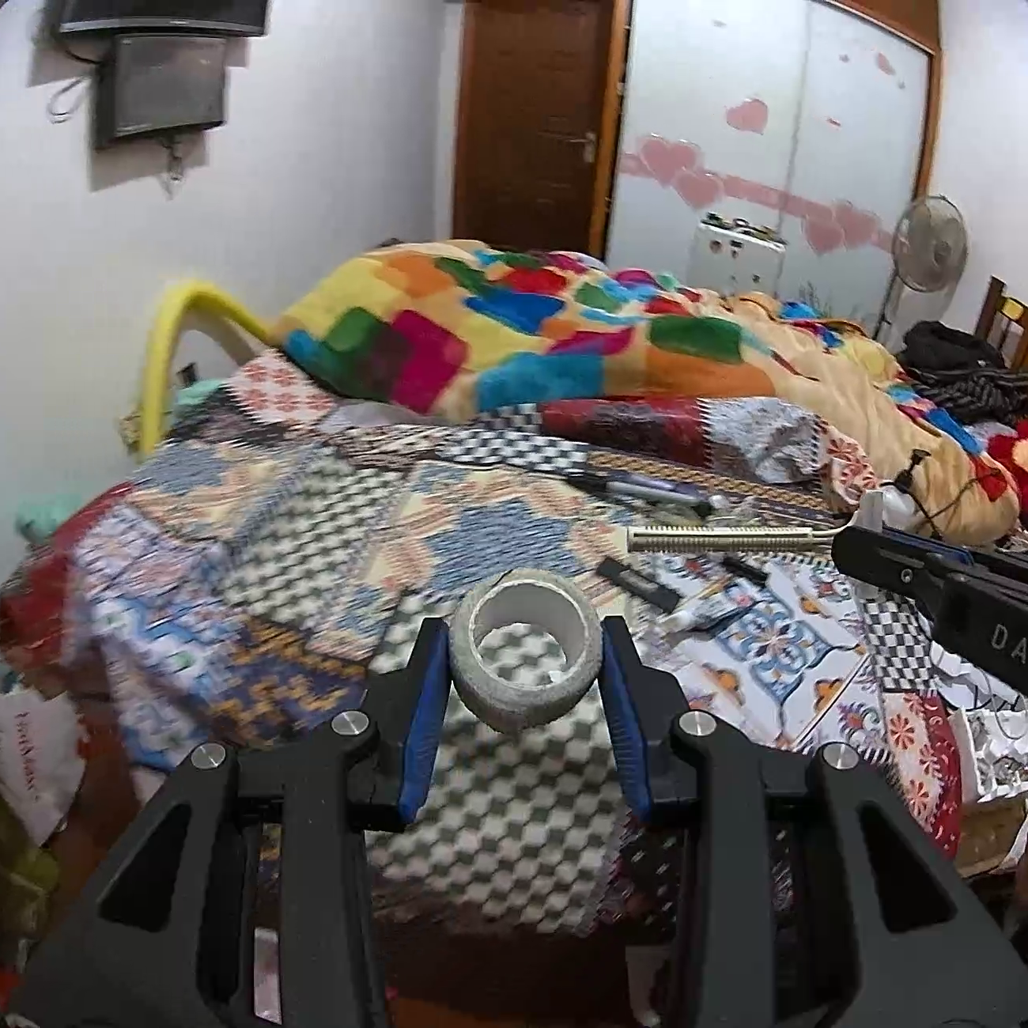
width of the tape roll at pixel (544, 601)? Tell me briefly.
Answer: The width of the tape roll at pixel (544, 601) is 37 millimeters.
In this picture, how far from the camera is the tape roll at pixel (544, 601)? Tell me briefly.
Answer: The depth of the tape roll at pixel (544, 601) is 122 millimeters.
